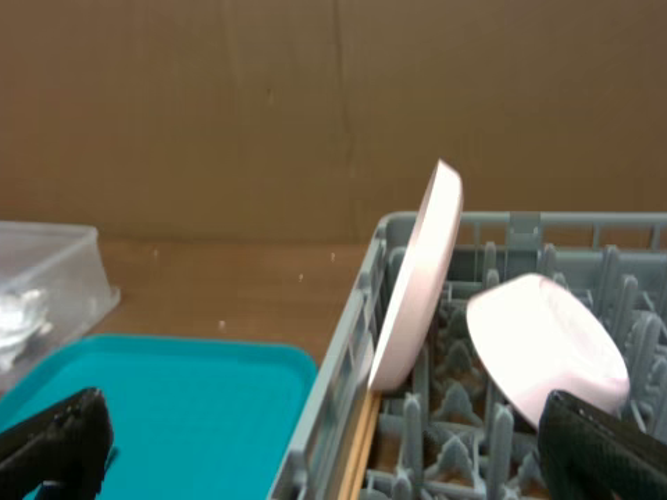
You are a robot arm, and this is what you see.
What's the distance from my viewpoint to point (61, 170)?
approximately 29.6 in
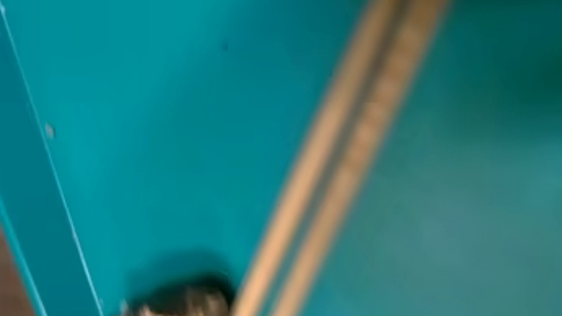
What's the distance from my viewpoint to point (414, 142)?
approximately 5.2 in
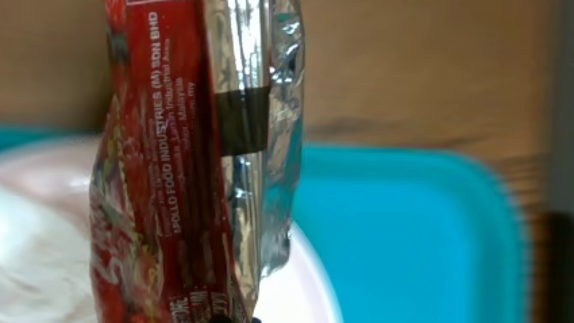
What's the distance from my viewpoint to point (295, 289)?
approximately 7.0 in
